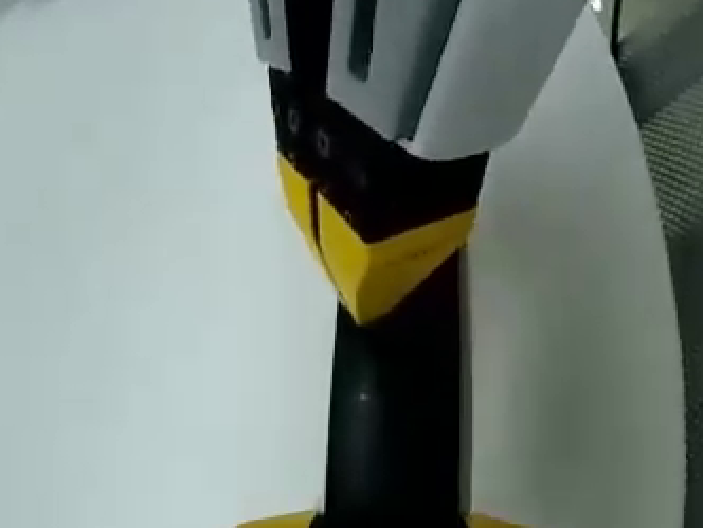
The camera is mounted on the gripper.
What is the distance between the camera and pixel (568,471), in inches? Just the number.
4.6
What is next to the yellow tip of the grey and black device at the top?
A long, dark object is next to the yellow tip, extending below it in the view.
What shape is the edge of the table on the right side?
The edge of the table is curved.
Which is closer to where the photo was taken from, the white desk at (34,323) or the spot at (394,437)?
spot at (394,437)
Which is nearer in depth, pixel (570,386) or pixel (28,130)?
pixel (570,386)
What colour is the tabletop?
White
